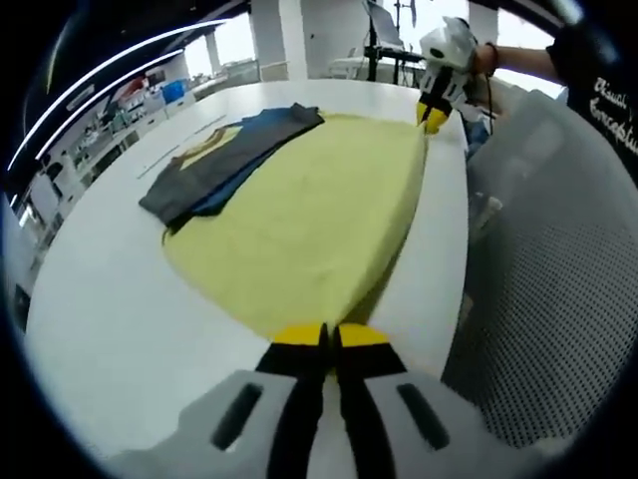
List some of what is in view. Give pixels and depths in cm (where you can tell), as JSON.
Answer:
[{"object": "grey mesh chair", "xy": [548, 259]}, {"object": "round white table", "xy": [100, 309]}, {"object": "pale yellow garment", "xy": [309, 221], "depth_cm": 18.8}]

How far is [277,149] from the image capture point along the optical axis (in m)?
0.282

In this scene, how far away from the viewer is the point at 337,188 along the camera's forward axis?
0.702 feet

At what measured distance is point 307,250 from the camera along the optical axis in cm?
16.7

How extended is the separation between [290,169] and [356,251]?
0.464 ft

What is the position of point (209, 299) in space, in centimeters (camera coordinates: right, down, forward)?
(-9.4, 5.2, 14.3)

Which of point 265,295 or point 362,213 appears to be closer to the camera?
point 265,295

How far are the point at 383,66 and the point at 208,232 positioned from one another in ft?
7.239

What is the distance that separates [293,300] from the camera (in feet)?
0.464

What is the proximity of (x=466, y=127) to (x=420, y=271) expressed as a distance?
117.3cm

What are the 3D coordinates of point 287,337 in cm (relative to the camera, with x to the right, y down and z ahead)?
(-1.9, 4.9, 9.1)

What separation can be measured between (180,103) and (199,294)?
261.9cm

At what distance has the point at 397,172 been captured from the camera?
0.225m

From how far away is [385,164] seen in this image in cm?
23.9

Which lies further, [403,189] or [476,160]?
[476,160]

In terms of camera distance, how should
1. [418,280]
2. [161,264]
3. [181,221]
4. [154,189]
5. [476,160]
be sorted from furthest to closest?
[154,189], [476,160], [181,221], [161,264], [418,280]

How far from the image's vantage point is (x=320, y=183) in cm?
22.1

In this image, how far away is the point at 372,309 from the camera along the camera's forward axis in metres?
0.134
